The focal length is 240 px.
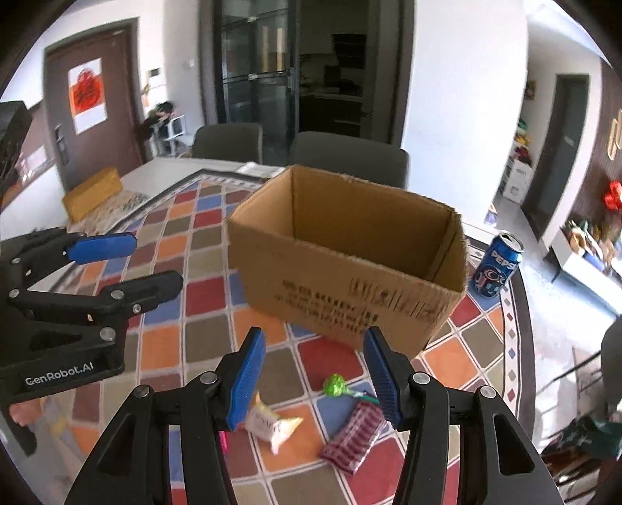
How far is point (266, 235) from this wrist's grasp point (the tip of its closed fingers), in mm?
110

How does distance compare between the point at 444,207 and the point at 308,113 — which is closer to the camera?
the point at 444,207

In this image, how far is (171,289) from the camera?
11.9 centimetres

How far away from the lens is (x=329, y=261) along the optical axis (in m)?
0.194

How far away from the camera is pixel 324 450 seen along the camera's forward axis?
193 mm

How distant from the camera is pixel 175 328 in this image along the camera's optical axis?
0.968 ft

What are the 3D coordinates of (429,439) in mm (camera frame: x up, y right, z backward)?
(-44, 29, -44)

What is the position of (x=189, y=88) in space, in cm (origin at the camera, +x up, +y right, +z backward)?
(148.7, -103.9, -136.9)

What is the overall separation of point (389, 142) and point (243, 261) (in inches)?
50.37

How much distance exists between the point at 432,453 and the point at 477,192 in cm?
144.6

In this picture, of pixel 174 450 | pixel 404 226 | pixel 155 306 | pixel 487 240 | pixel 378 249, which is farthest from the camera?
pixel 487 240

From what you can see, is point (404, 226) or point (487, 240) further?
point (487, 240)

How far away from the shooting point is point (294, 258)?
21.0 centimetres

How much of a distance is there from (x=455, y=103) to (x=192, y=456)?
1.385m

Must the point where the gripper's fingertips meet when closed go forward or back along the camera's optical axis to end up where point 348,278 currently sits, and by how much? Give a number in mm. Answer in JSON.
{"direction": "forward", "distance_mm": 68}

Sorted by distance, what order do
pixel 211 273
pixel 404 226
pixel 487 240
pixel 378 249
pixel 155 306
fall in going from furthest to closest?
1. pixel 487 240
2. pixel 211 273
3. pixel 378 249
4. pixel 404 226
5. pixel 155 306

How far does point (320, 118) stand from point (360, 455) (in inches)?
142.92

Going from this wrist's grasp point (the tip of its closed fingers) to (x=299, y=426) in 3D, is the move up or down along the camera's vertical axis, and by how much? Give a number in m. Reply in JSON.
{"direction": "down", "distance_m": 0.135}

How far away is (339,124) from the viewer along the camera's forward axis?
9.592 feet

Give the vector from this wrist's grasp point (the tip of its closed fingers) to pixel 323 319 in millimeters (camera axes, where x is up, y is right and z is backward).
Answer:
(-21, 9, -133)

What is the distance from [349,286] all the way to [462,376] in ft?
0.704

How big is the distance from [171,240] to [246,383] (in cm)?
46.1

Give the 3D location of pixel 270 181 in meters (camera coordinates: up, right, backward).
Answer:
(0.106, -0.055, -0.279)

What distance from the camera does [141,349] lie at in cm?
26.4

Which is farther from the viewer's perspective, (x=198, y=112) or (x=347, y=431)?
(x=198, y=112)

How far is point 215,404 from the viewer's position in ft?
0.207

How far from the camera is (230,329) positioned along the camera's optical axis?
30.1cm
